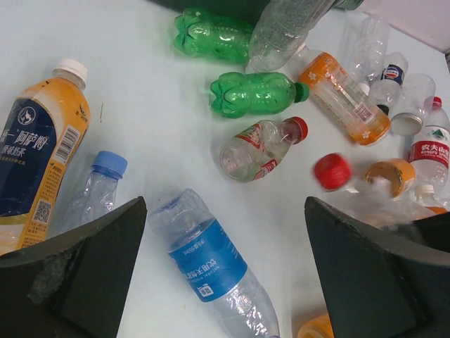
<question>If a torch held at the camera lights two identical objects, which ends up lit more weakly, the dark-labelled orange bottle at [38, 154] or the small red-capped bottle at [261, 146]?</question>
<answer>The small red-capped bottle</answer>
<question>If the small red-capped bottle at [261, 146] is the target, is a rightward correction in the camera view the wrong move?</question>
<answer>No</answer>
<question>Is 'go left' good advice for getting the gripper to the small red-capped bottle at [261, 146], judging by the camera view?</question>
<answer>No</answer>
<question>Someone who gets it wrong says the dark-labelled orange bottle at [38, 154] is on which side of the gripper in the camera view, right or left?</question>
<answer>Right</answer>
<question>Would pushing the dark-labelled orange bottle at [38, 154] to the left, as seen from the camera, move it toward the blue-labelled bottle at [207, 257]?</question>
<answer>No</answer>
